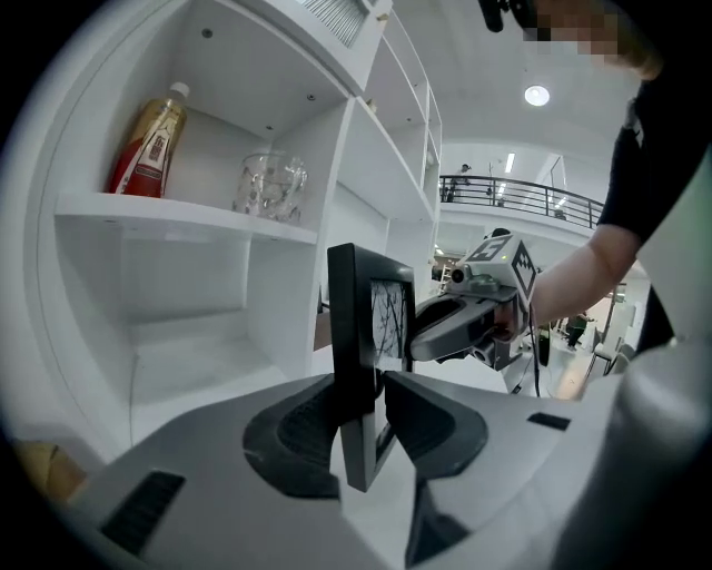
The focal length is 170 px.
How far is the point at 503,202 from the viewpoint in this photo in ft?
9.893

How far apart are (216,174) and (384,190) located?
50.2 centimetres

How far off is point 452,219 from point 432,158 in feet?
11.282

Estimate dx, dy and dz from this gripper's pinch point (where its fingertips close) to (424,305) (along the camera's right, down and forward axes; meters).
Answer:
(0.076, -0.031, 0.092)

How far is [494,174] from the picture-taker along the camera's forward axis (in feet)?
9.899

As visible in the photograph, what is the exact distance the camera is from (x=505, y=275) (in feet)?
0.463

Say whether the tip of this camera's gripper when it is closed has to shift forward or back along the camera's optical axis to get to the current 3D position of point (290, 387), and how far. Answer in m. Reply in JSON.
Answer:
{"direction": "back", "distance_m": 0.029}

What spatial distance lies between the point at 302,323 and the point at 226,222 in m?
0.163

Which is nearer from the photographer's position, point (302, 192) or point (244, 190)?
point (244, 190)

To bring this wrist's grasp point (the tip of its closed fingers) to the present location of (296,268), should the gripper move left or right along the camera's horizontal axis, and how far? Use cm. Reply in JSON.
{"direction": "left", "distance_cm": 9.6}

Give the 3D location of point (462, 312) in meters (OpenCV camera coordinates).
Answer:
(0.104, 0.024, 0.150)

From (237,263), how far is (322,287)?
0.951 feet

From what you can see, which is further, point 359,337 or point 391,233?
point 391,233

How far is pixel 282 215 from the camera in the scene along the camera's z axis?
178 millimetres

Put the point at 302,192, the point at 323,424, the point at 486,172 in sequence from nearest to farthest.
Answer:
1. the point at 323,424
2. the point at 302,192
3. the point at 486,172

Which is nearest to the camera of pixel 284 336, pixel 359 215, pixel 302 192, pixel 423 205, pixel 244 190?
pixel 244 190

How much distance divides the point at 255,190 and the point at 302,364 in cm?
24.5

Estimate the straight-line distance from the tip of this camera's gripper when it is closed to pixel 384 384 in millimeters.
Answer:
18

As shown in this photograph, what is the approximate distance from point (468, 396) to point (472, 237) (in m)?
4.485

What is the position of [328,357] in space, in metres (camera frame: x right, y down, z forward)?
(-0.068, 0.167, 0.378)

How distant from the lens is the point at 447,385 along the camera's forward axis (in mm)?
77

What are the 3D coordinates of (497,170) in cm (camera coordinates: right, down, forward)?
(351.4, -292.8, 295.4)

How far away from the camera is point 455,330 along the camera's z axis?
13.1 cm

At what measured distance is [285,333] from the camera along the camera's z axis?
0.262 meters

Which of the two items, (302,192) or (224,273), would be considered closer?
(302,192)

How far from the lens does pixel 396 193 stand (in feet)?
1.791

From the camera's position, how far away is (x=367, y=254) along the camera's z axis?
0.096m
